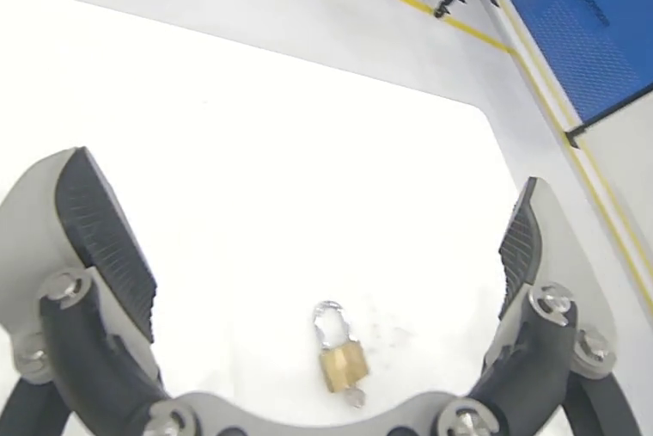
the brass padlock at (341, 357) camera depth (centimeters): 37.1
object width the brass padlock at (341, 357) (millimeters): 42
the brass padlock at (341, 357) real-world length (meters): 0.098
